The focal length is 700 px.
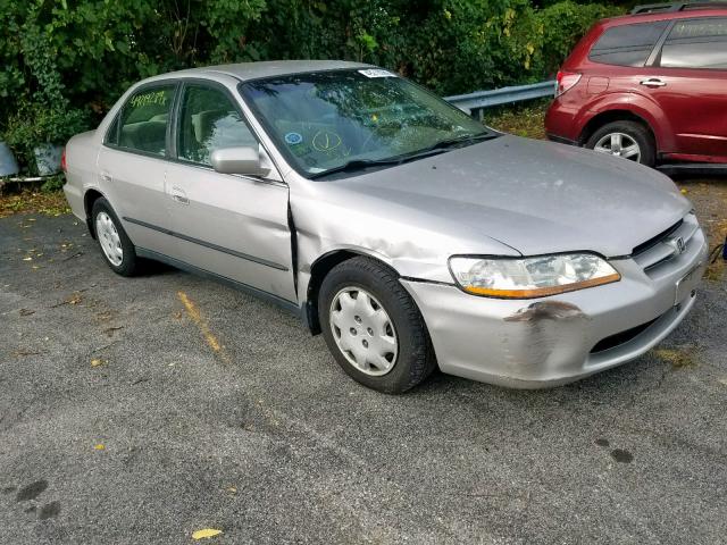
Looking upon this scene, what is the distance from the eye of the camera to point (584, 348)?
9.70 feet

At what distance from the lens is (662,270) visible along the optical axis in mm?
3225

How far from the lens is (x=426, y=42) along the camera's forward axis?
1197 centimetres

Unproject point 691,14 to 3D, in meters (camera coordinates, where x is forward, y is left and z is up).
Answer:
(6.59, -3.08, 2.43)

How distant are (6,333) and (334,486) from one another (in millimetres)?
2981

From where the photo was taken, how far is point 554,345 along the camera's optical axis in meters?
2.93

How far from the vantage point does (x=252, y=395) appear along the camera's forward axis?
364 centimetres

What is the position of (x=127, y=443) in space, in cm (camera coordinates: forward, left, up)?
(329, 110, -80)

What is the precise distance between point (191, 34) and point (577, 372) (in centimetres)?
779

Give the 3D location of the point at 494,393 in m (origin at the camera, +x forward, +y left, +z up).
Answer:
(3.49, -0.65, -0.60)

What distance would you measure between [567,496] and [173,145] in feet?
10.5

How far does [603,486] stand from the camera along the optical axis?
2.76m

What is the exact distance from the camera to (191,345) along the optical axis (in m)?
4.30

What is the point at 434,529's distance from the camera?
2592mm

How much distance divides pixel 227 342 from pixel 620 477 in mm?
2426

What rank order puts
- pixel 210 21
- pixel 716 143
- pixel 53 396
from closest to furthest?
pixel 53 396, pixel 716 143, pixel 210 21

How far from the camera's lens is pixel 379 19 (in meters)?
11.2

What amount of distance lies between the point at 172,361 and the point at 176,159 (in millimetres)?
1295

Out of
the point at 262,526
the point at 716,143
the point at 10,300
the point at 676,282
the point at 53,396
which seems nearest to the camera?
the point at 262,526

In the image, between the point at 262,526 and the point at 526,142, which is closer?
the point at 262,526

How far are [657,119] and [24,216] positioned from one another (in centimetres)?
673

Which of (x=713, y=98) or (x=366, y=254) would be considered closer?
(x=366, y=254)

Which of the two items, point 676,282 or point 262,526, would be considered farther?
point 676,282
